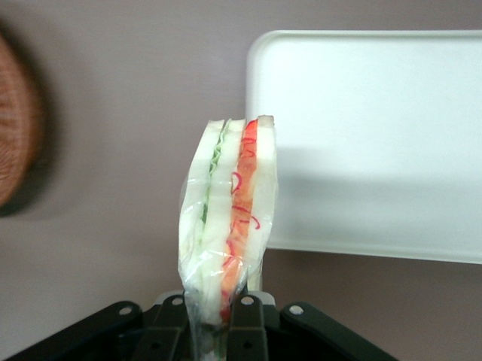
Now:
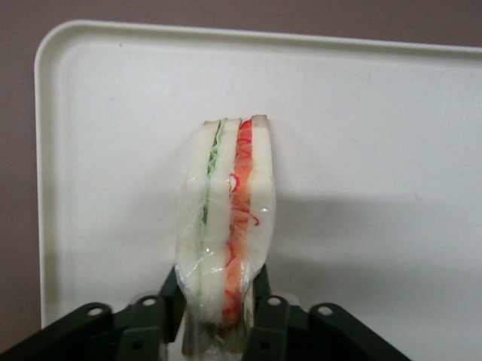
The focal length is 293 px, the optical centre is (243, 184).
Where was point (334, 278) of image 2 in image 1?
[423, 187]
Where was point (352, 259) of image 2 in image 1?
[436, 175]
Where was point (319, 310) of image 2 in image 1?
on the gripper
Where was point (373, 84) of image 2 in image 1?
[461, 57]
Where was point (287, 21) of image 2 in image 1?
[403, 17]
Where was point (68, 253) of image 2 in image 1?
hidden
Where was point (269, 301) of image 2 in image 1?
on the gripper
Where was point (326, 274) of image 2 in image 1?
[418, 185]
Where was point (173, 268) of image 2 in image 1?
on the gripper
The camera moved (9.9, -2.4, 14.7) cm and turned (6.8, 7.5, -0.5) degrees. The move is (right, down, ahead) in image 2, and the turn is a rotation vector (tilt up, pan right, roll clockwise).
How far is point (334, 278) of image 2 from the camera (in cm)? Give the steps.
Match in image 1: (423, 187)
Lens distortion: small
Corrected for the turn = (423, 187) rotated by (-6.8, -7.5, 0.5) degrees = (375, 222)
Parallax in y = 222 − 278 = -56 px
Pixels from centre = 222 − 184 = 38 px
Depth = (focal length × move down − pixels from centre × move ahead) / parallax = (293 × (-2.4) − 38 × 14.7) / (-56) = (-703.2 − 558.6) / (-56) = -1261.8 / (-56) = 22.5 cm
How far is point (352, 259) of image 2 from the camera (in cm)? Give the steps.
Match in image 1: (436, 175)
Lens distortion: small
Corrected for the turn = (436, 175) rotated by (-6.8, -7.5, 0.5) degrees = (386, 211)
Parallax in y = 211 − 259 = -48 px
Pixels from centre = 211 − 184 = 27 px
Depth = (focal length × move down − pixels from centre × move ahead) / parallax = (293 × (-2.4) − 27 × 14.7) / (-48) = (-703.2 − 396.9) / (-48) = -1100.1 / (-48) = 22.9 cm
